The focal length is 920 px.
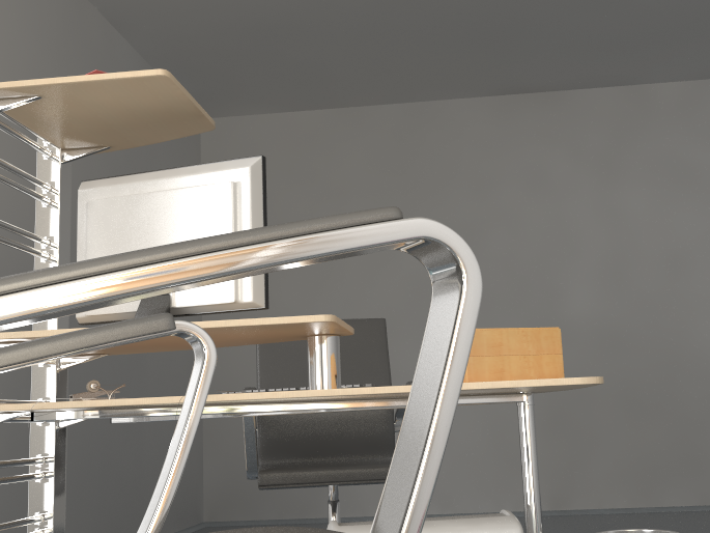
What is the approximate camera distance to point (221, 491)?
21.4 ft

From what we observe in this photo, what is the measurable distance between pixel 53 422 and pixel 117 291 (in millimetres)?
2175

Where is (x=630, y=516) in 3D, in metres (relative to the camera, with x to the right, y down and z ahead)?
(1.77, 1.61, 5.87)

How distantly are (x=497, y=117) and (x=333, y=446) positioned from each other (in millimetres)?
4007

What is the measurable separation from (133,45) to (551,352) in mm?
4328

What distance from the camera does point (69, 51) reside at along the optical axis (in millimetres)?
4767

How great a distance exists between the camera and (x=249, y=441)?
9.56ft

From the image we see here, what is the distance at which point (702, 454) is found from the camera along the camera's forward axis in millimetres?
6118

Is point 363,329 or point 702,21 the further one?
point 702,21

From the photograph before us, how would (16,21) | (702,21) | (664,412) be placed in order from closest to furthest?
(16,21) → (702,21) → (664,412)

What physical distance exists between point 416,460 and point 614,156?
6309 millimetres

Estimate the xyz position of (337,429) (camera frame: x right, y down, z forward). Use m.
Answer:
(-0.06, 0.58, 3.25)

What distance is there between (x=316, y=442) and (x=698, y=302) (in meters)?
3.95

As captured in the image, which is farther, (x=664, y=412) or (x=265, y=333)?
(x=664, y=412)

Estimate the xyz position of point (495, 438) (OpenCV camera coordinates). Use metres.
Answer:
(0.97, 1.18, 6.33)

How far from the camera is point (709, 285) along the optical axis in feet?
20.6

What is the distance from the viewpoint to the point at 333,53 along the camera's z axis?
5.85m

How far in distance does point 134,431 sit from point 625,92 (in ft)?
13.5

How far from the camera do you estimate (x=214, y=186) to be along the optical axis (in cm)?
221

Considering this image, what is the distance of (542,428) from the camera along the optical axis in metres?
6.29

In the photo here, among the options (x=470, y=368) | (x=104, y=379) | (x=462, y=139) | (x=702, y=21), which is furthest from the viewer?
(x=462, y=139)

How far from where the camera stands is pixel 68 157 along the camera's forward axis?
8.62ft

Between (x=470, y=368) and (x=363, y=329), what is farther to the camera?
(x=363, y=329)
